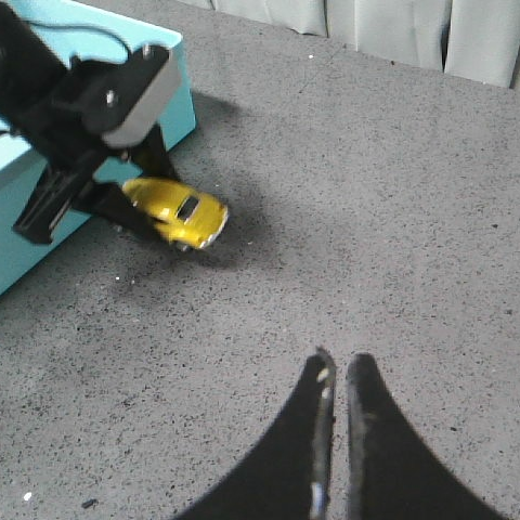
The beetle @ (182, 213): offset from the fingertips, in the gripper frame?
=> Left by 117 millimeters; down by 49 millimeters; forward by 301 millimeters.
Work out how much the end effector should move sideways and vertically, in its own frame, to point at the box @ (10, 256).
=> Left by 262 millimeters; down by 87 millimeters.
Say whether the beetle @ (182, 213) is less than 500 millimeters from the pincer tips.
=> Yes.
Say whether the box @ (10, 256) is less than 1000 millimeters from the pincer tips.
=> Yes.
